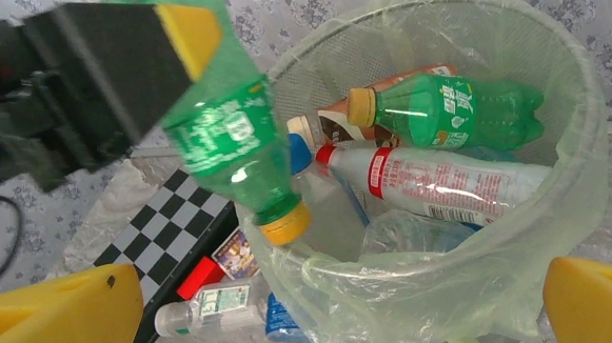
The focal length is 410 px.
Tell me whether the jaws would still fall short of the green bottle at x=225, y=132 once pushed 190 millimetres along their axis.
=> No
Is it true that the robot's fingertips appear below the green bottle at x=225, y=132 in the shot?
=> Yes
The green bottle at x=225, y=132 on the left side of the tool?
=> Yes
